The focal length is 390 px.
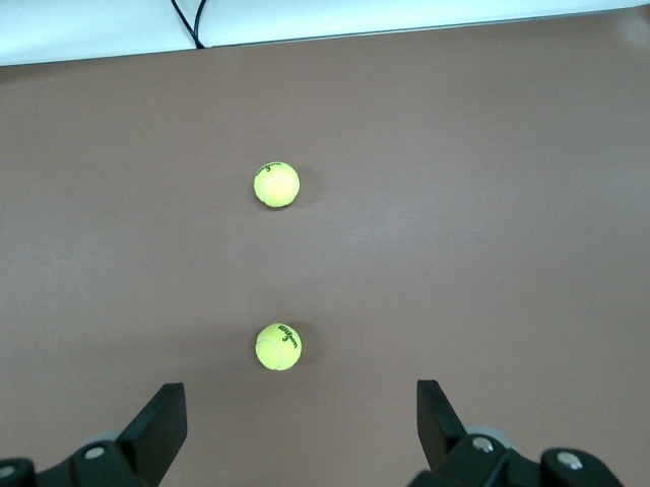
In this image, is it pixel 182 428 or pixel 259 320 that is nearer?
pixel 182 428

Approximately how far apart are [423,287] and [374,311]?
0.09 metres

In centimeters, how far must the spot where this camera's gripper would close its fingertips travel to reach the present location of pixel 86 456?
8.1

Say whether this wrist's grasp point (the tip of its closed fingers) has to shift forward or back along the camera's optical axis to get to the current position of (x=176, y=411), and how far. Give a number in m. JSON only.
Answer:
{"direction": "back", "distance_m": 0.024}

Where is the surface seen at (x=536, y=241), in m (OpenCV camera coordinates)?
(0.336, -0.005, 0.627)

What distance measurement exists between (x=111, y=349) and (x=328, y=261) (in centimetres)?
37.4

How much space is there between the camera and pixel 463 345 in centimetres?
62.1

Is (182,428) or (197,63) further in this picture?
(197,63)

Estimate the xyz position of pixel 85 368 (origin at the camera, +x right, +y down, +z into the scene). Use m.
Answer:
(-0.386, 0.198, 0.621)

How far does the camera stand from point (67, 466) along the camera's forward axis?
9.9 centimetres

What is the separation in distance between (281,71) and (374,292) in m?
0.39

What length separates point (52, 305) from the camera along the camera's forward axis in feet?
2.05

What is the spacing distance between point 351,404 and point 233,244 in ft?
1.04

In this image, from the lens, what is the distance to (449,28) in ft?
2.11

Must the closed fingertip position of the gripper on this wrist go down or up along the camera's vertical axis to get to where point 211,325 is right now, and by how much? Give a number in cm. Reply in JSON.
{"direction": "down", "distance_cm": 6.8}

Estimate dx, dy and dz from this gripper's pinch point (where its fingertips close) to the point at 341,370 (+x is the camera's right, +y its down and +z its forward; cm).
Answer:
(3.3, 13.9, 45.7)

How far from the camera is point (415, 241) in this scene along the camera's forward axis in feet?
2.06

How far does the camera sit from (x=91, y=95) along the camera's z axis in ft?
2.09

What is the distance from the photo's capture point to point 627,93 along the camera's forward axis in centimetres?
63.7

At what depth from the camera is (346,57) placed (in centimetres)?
64.0

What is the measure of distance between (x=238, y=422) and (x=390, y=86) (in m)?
0.59

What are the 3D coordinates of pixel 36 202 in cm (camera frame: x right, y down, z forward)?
(-47.3, -6.9, 63.1)

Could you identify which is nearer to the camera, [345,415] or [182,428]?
[182,428]

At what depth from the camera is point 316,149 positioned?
634mm

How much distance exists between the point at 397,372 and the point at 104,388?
46.7cm
